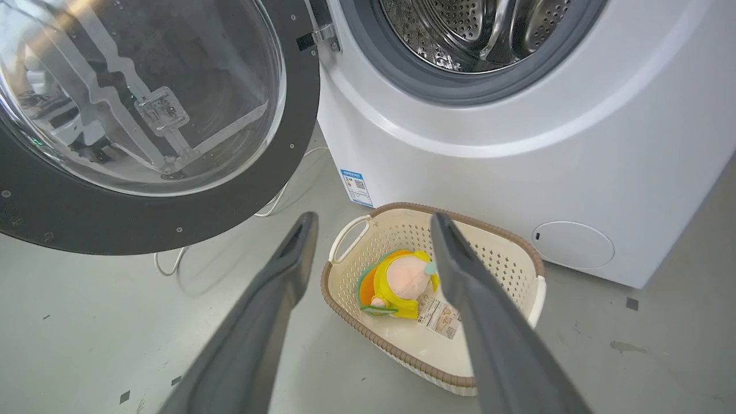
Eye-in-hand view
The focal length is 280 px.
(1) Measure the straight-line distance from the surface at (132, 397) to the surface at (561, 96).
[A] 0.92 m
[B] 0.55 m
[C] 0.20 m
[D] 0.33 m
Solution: A
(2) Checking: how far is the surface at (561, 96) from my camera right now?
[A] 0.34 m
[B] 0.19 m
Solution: A
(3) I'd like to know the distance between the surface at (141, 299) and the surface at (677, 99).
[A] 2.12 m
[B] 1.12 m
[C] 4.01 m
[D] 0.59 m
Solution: B
